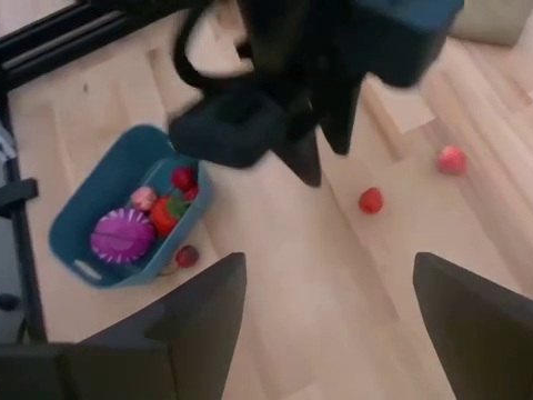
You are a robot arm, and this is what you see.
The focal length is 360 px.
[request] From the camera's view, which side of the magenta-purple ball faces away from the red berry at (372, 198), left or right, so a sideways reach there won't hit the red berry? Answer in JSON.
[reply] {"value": "left"}
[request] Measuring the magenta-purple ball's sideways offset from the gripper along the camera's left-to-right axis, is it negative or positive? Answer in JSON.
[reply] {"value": "negative"}
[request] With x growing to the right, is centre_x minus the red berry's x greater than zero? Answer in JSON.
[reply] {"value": "no"}
